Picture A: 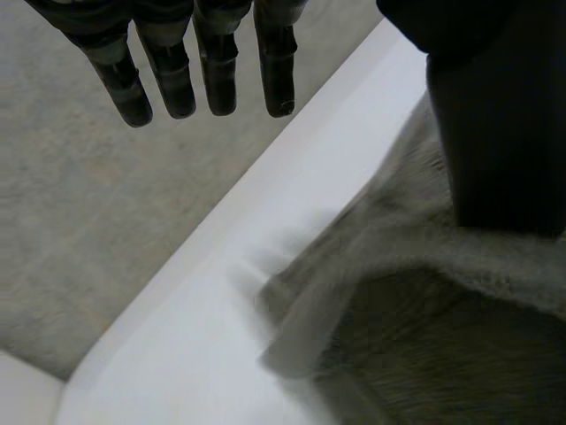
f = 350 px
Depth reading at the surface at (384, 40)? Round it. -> ~53 cm
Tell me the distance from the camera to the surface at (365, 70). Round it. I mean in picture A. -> ~48 cm
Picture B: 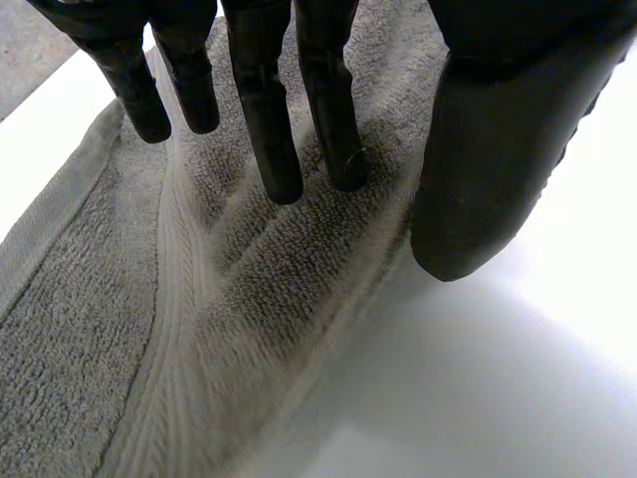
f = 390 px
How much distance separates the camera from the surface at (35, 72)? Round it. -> ~54 cm
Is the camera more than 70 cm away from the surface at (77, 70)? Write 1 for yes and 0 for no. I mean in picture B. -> 0
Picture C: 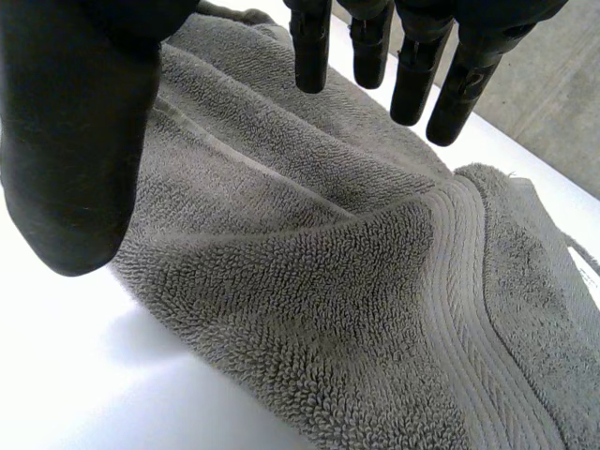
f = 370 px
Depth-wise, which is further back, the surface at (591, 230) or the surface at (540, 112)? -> the surface at (540, 112)
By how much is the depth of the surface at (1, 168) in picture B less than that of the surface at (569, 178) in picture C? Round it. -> 12 cm
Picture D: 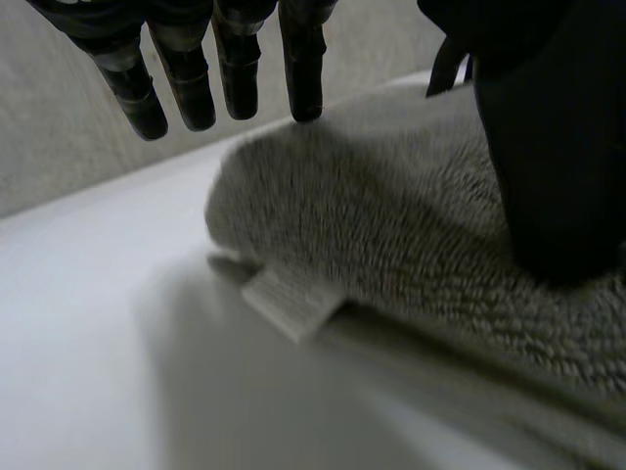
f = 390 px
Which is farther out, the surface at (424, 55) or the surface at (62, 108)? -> the surface at (424, 55)
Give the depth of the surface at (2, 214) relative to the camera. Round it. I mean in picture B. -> ~36 cm
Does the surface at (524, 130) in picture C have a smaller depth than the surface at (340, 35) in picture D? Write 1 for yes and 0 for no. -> 1
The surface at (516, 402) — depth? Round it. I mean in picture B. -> ~15 cm
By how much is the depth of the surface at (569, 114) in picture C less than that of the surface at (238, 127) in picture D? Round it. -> 12 cm
